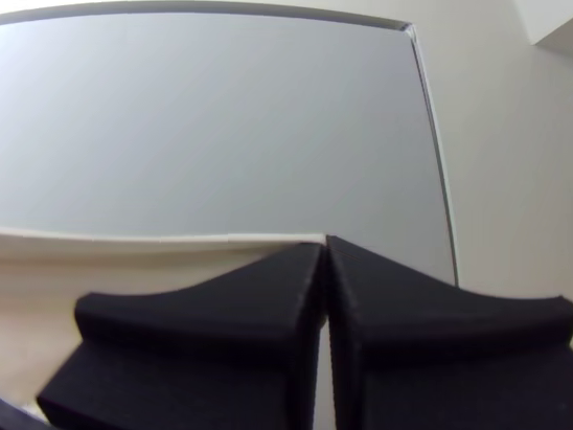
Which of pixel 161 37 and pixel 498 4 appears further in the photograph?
pixel 498 4

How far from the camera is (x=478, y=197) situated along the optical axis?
0.808 m

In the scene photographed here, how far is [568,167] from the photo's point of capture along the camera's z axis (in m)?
0.908

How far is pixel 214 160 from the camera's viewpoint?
67.7 cm

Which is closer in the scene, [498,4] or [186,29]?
[186,29]

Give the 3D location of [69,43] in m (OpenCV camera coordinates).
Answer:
(-0.485, -0.338, 0.608)

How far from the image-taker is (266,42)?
719 millimetres

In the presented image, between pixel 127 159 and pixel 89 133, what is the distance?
9.9 cm

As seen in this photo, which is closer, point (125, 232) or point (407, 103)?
point (125, 232)

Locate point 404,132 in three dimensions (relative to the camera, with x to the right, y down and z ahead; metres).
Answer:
(0.270, -0.186, 0.778)

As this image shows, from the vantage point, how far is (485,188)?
815 mm

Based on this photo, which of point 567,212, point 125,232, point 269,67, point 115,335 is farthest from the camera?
point 567,212

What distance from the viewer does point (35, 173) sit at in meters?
0.584

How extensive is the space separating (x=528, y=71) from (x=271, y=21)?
0.851 metres

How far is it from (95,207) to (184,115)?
9.91 inches

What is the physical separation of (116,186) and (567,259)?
1.230 m

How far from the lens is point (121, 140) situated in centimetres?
63.6

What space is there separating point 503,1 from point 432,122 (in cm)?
67.3

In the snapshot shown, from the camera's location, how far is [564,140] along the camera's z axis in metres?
0.917

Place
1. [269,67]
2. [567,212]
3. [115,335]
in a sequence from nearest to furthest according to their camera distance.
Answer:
[115,335] < [269,67] < [567,212]

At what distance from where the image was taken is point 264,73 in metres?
0.714

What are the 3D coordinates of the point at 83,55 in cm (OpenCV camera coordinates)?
(-44.4, -30.9, 61.9)

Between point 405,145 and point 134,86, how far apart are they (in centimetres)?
60.5
